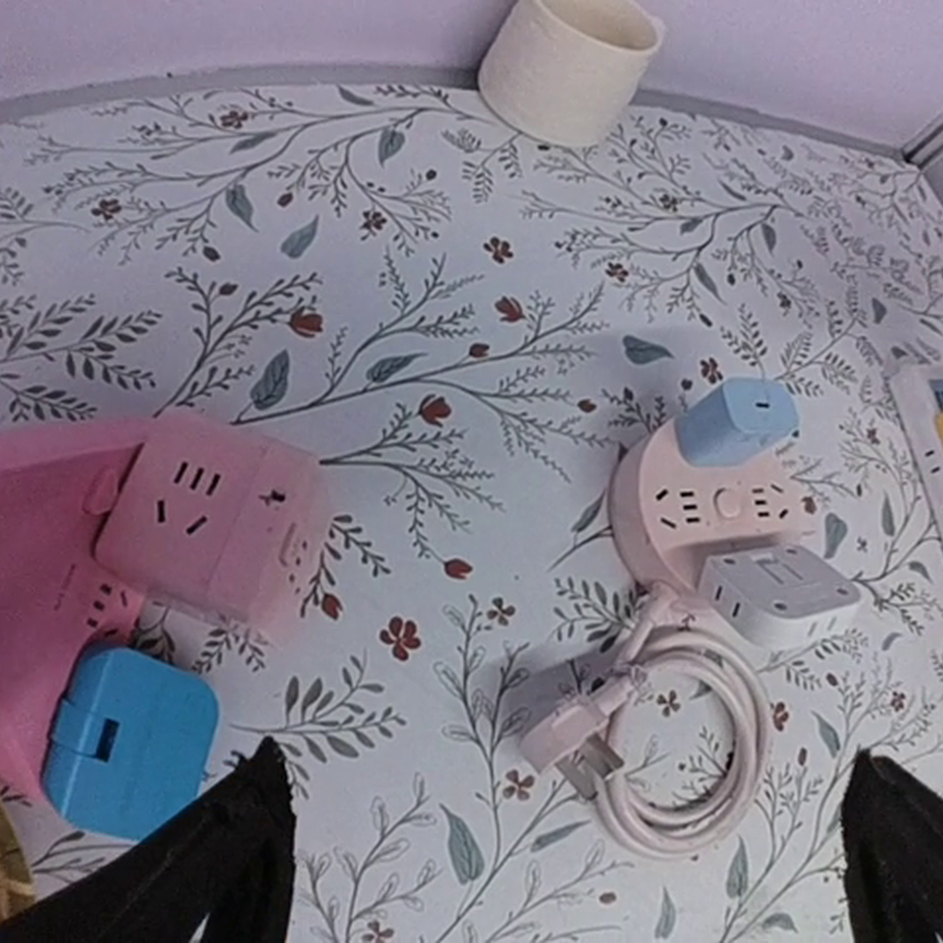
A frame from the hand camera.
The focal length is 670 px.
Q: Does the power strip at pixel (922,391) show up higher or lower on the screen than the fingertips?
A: higher
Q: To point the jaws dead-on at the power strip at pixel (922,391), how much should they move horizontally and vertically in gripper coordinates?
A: right by 260 millimetres, then down by 56 millimetres
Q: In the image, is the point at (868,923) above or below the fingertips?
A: below
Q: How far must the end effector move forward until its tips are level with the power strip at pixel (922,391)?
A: 362 millimetres
